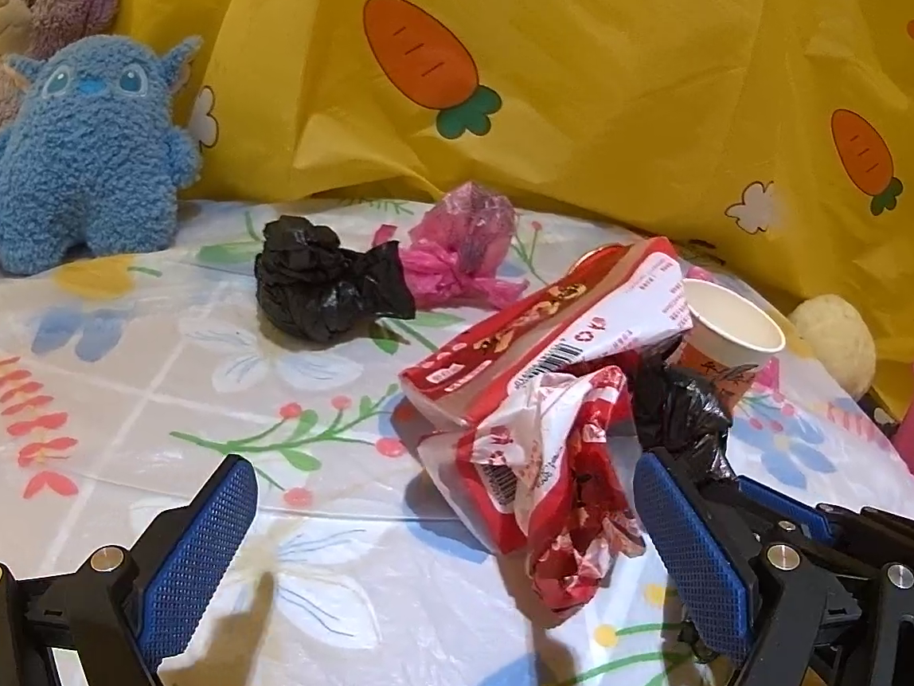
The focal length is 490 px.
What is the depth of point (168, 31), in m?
0.330
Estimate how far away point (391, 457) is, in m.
0.218
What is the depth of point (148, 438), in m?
0.192
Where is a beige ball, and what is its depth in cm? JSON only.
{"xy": [830, 324], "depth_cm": 41.9}
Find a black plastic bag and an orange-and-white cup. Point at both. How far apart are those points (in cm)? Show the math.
Black plastic bag: at (316, 288), depth: about 26.1 cm
Orange-and-white cup: at (732, 339), depth: about 20.7 cm
Difference across the image: about 21.3 cm
Depth difference = 26.1 - 20.7 = 5.4 cm
Distance = sqrt(difference across the image^2 + depth difference^2) = sqrt(21.3^2 + 5.4^2) = 22.0 cm
